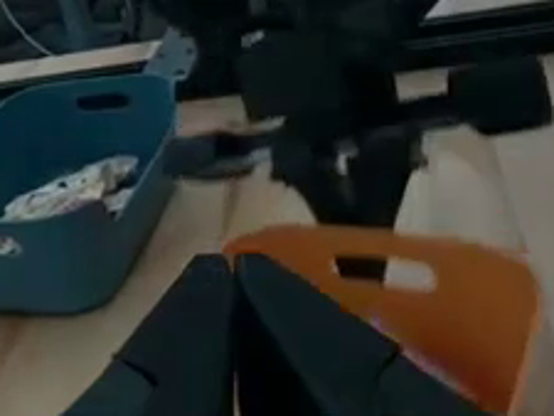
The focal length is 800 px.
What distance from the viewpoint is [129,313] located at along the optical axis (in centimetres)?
48.0

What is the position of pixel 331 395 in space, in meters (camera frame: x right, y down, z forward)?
(0.004, 0.016, 0.069)

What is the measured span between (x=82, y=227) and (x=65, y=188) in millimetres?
120

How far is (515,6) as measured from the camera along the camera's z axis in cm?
75.7

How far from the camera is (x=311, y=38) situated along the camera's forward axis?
0.335 m

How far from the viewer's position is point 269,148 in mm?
400

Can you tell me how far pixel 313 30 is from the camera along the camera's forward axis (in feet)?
1.105

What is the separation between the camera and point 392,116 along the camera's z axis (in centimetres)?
38.5

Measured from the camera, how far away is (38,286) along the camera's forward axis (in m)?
0.468

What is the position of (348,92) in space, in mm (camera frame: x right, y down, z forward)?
(31, -52, 366)

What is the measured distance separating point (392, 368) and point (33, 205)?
19.91 inches

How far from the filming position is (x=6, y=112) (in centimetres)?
59.6

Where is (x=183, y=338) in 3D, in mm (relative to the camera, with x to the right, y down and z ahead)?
(-9, 13, 78)

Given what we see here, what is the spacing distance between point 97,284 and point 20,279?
46 millimetres

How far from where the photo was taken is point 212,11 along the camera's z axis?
0.691 m

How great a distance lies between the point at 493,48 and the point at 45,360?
45.7 cm

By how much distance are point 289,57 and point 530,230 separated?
223 mm
